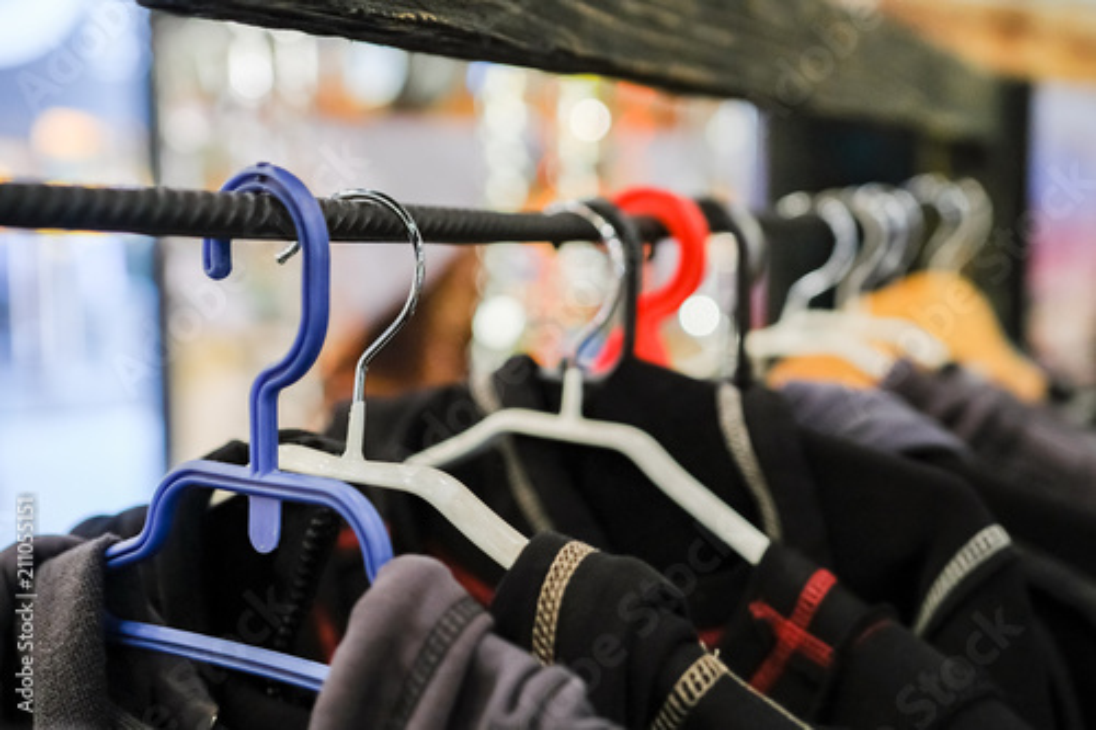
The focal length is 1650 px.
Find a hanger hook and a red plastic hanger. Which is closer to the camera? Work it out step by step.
Hanger hook: pixel (307, 299), depth ≈ 64.3 cm
Red plastic hanger: pixel (678, 283), depth ≈ 94.2 cm
Depths: 64.3 < 94.2
Closer: hanger hook
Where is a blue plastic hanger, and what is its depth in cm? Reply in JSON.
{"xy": [261, 457], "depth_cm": 65.9}
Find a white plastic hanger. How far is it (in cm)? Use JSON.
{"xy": [393, 472], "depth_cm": 68.3}
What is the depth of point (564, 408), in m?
0.859
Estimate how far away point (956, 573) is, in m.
0.819
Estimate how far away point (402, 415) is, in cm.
92.2
